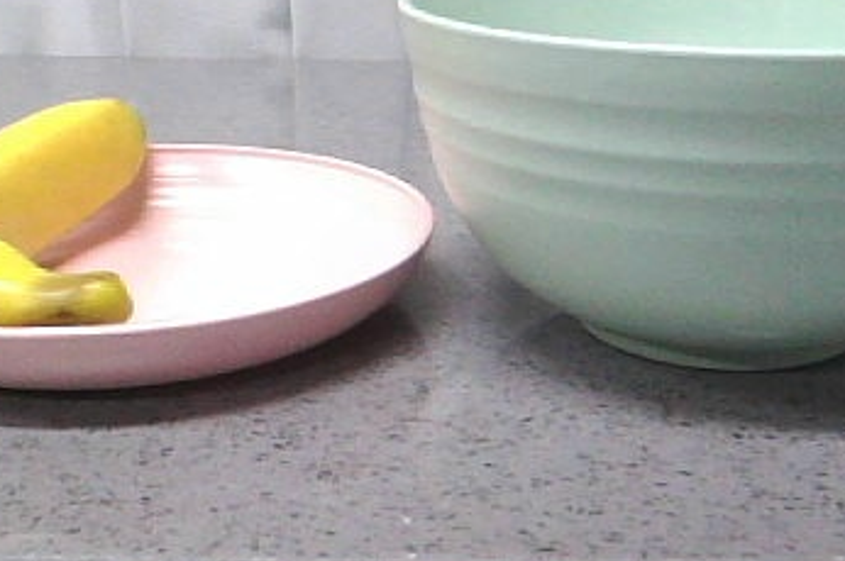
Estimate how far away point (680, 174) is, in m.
0.272
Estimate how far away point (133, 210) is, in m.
0.465
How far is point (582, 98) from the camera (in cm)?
27.3
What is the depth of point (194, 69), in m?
0.843
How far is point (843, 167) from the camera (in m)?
0.265
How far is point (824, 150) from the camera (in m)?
0.263
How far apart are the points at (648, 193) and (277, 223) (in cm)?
21.2
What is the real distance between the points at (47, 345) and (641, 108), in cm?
15.2
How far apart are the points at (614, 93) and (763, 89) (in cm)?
3.2
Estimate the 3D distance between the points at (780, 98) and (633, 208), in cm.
4.1
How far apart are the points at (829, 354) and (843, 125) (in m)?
0.102
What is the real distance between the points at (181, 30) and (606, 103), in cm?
63.1
